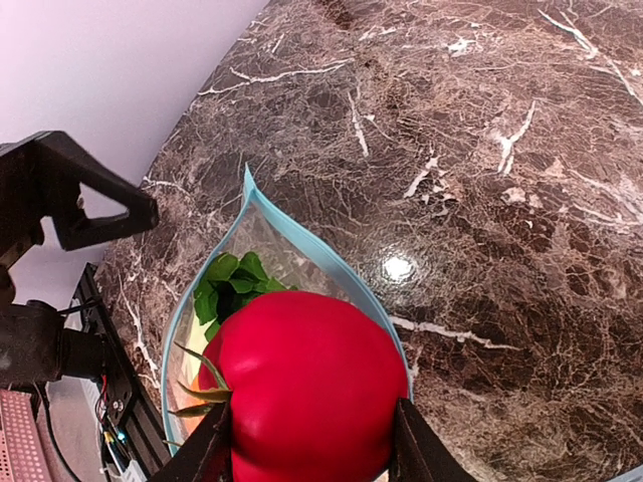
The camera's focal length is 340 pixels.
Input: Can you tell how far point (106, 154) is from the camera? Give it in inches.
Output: It's roughly 18.6 inches from the lens.
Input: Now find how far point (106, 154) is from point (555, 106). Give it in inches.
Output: Approximately 22.8 inches.
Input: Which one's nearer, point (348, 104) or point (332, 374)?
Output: The nearer one is point (332, 374).
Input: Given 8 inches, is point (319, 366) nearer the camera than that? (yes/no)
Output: Yes.
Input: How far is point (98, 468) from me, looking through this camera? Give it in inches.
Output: The depth is 13.2 inches.
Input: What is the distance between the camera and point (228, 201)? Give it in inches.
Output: Estimated at 13.9 inches.
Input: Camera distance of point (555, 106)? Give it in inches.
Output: Point (555, 106) sits about 7.8 inches away.
